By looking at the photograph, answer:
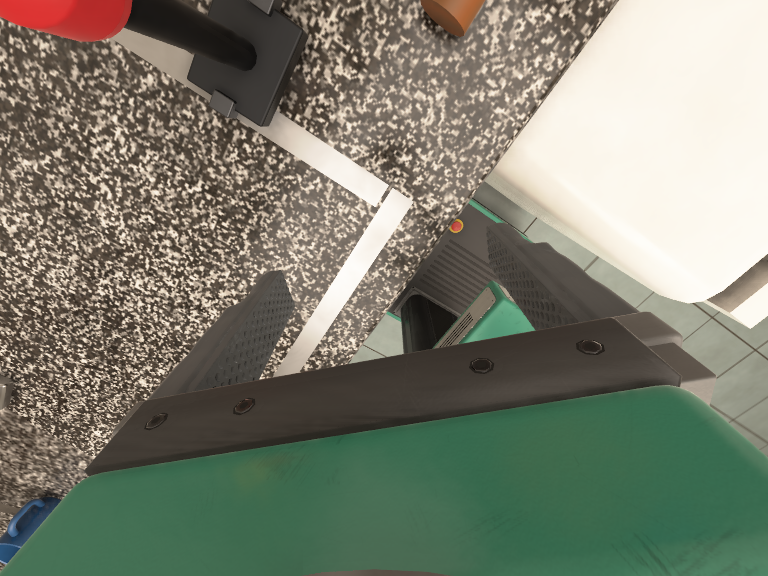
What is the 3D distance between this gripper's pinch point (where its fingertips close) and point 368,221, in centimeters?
29.7

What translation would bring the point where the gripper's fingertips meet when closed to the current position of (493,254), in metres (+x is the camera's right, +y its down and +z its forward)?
(0.054, -0.006, -0.016)

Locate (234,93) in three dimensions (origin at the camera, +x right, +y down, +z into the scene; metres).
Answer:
(-0.166, -0.216, 0.377)

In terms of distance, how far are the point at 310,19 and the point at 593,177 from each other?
42.6cm

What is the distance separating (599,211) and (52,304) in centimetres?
86.2

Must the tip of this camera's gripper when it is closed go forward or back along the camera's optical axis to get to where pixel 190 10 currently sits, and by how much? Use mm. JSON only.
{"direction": "forward", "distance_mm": 57}

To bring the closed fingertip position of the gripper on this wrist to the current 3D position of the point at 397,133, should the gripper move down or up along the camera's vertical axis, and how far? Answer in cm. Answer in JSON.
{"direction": "up", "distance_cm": 18.1}

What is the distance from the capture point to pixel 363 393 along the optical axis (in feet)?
0.22

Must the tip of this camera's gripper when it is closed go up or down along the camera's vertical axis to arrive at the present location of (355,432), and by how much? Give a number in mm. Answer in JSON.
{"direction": "down", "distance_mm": 37}

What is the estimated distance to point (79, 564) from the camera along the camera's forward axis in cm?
4.9

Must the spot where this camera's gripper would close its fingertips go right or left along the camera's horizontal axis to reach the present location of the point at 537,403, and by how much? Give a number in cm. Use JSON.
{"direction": "right", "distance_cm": 2.5}

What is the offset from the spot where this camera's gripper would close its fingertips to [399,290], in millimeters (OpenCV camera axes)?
(23, 15, 332)

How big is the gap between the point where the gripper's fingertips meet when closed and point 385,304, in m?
0.34

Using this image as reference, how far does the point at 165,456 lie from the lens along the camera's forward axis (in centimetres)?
6.5

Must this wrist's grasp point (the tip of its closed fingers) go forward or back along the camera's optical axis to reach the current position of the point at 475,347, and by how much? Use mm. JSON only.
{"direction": "back", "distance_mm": 113}

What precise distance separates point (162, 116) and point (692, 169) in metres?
0.72

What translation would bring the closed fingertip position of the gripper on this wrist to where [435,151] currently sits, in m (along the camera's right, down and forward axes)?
(0.065, -0.162, 0.245)

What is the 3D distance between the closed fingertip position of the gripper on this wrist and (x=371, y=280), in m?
0.33

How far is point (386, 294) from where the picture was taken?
0.52 metres

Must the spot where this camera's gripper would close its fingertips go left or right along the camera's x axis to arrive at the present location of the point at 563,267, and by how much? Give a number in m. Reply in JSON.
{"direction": "right", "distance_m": 0.061}
